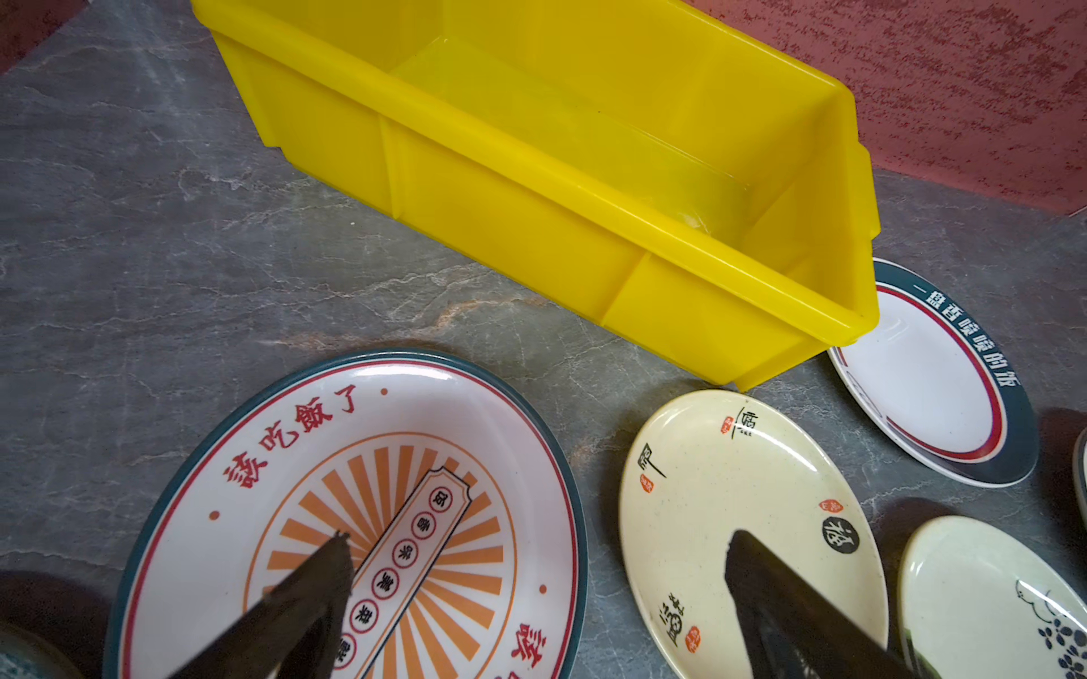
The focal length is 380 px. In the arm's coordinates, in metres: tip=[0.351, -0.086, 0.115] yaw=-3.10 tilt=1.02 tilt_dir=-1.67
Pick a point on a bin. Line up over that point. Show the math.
Bin: at (499, 194)
Spot straight below the gripper: (490, 570)
Gap right in the image: about -0.011 m, ignoring height (the point only appears right of the landing spot because of the viewpoint)
Gap up in the image: about 0.160 m
Image right, in the arm's axes = (cos(yaw), sin(yaw)) = (cos(-3.10), sin(-3.10)) = (-0.999, -0.042)
Image up, in the arm's axes = (-sin(yaw), cos(yaw)) = (0.042, -0.999)
Move = gap right * image right + gap up * image up = -0.011 * (-0.999, -0.042) + 0.160 * (0.042, -0.999) = (0.018, -0.159) m
Goal = tip + move = (0.351, -0.086) + (0.018, -0.159) = (0.369, -0.245) m
Distance to move = sqrt(0.018^2 + (-0.159)^2) = 0.160 m
Already lined up (within 0.02 m)? 0.160 >= 0.02, so no
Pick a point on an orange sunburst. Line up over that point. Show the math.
Orange sunburst: at (376, 459)
Spot straight below the gripper: (490, 570)
Gap right in the image: about -0.059 m
Gap up in the image: about 0.045 m
Image right, in the arm's axes = (cos(yaw), sin(yaw)) = (cos(-3.10), sin(-3.10)) = (-0.999, -0.042)
Image up, in the arm's axes = (-sin(yaw), cos(yaw)) = (0.042, -0.999)
Move = gap right * image right + gap up * image up = -0.059 * (-0.999, -0.042) + 0.045 * (0.042, -0.999) = (0.061, -0.042) m
Goal = tip + move = (0.351, -0.086) + (0.061, -0.042) = (0.412, -0.128) m
Distance to move = sqrt(0.061^2 + (-0.042)^2) = 0.074 m
Already lined up (within 0.02 m)? 0.074 >= 0.02, so no
